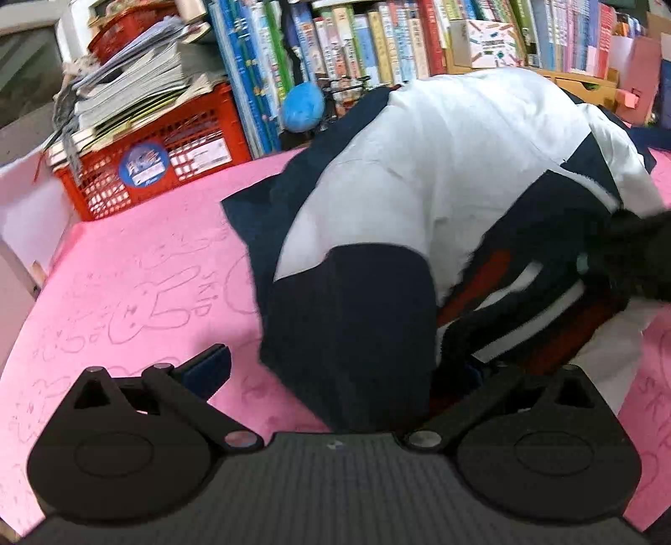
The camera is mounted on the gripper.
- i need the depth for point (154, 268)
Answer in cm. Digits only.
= 28.4
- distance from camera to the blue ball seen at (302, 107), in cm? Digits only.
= 40.8
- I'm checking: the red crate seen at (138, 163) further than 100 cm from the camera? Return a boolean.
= false
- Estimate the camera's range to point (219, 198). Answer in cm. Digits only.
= 37.6
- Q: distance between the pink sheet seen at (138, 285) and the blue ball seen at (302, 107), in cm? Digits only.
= 32.5
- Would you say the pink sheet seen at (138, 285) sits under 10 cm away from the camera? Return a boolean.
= false
